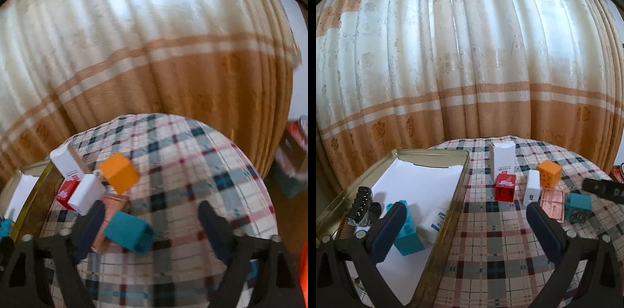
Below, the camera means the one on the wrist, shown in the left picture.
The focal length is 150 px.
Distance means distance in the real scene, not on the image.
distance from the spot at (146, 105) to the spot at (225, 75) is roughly 339 millimetres
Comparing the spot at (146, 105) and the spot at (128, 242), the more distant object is the spot at (146, 105).
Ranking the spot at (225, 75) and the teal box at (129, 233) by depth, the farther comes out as the spot at (225, 75).
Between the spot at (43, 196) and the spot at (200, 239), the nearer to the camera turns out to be the spot at (200, 239).
